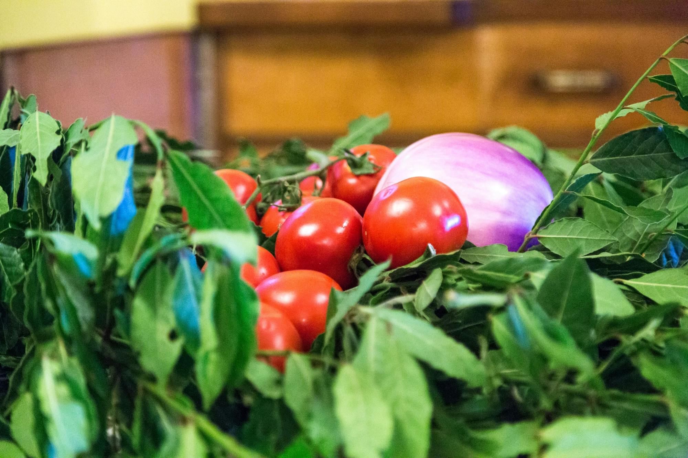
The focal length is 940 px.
- Say which is nearer to the lens: the leaf stem at 289,179 or the red tomato at 412,221.
= red tomato
- How far apart are the leaf stem at 289,179 and the red tomato at 412,221 in real space, point to point? Report lengths in centimeters. A rough figure will do. Number only.
= 10
- Estimate how far from the lens the point at 360,173 is. Report lengths in centimeters. A rough figure will do. Number only.
= 49
- Camera distance of the point at 332,212? Report lengths in centimeters. A rough figure will do. Number only.
= 43
- Tell me the distance from the viewpoint to the point at 328,227. Report lengths in centimeters. A rough figure will do. Number only.
= 42
- Check: the point at 482,158 nearer than 23 cm to camera? Yes or no?
= No
